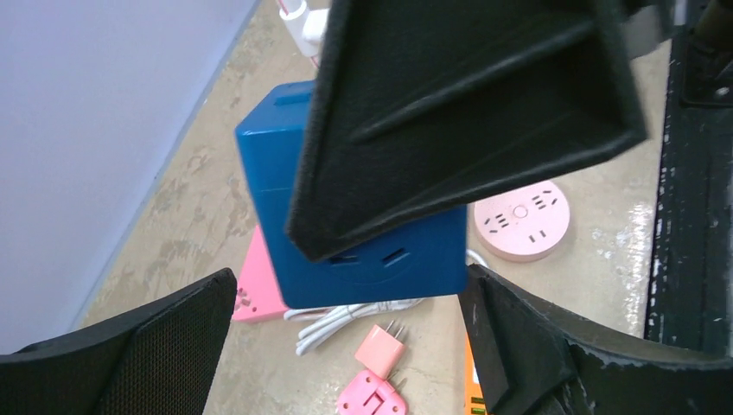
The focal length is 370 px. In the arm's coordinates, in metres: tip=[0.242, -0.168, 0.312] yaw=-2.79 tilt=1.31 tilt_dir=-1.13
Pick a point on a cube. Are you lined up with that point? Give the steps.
Cube: at (367, 281)
Spot straight below the gripper: (352, 271)
Error right in the picture ≈ 0.017 m
Error up in the picture ≈ -0.015 m
Picture right, in the arm's axes = (cos(yaw), sin(yaw)) = (cos(-2.79), sin(-2.79)) = (-0.939, -0.344)
Picture up, in the arm's axes = (-sin(yaw), cos(yaw)) = (0.344, -0.939)
Move = error right × picture right + error up × picture up = 0.017 × (-0.939, -0.344) + (-0.015) × (0.344, -0.939) = (-0.021, 0.008) m
New position = tip + move = (0.242, -0.168) + (-0.021, 0.008) = (0.221, -0.160) m
Distance to move = √((-0.021)² + 0.008²) = 0.022 m
Lined up (within 0.02 m)? 0.022 ≥ 0.02, so no
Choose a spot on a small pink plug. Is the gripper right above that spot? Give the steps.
Small pink plug: at (379, 348)
Spot straight below the gripper: (352, 271)
Error right in the picture ≈ -0.066 m (measured in the arm's xy plane; from this camera angle, the point appears right of the landing spot)
Error up in the picture ≈ -0.001 m
Picture right, in the arm's axes = (cos(yaw), sin(yaw)) = (cos(-2.79), sin(-2.79)) = (-0.939, -0.344)
Picture up, in the arm's axes = (-sin(yaw), cos(yaw)) = (0.344, -0.939)
Move = error right × picture right + error up × picture up = -0.066 × (-0.939, -0.344) + (-0.001) × (0.344, -0.939) = (0.062, 0.024) m
New position = tip + move = (0.242, -0.168) + (0.062, 0.024) = (0.304, -0.144) m
Distance to move = √(0.062² + 0.024²) = 0.066 m
Lined up (within 0.02 m)? 0.066 ≥ 0.02, so no
